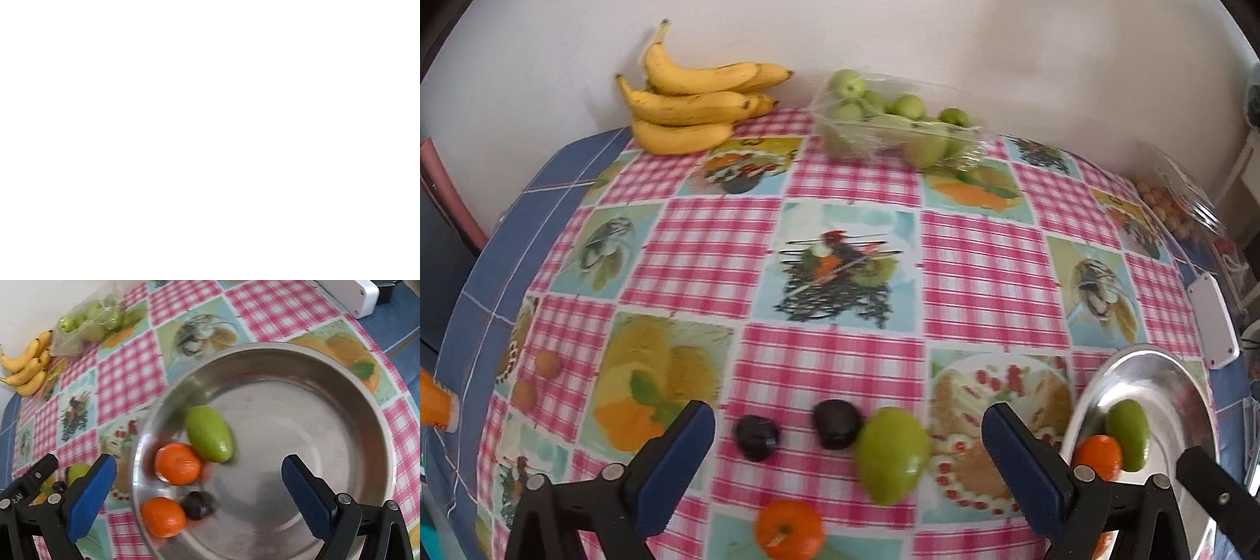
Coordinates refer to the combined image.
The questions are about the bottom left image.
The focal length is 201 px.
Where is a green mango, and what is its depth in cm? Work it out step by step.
Position in the image: (209, 434)
Edges: (192, 407), (226, 461)
Span in the image = √((226 − 192)² + (461 − 407)²) = 64 px
True span ≈ 5.8 cm
Depth = focal length × true span / span in the image = 201 × 5.8 / 64 = 18.2 cm
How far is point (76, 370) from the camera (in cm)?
35.8
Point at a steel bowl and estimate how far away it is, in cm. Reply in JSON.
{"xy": [313, 377], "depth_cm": 16.6}
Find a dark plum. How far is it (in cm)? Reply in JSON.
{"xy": [197, 505], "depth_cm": 15.7}
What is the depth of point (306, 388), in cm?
17.5
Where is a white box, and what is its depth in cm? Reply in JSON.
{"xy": [343, 281], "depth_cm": 16.9}
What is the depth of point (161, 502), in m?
0.150
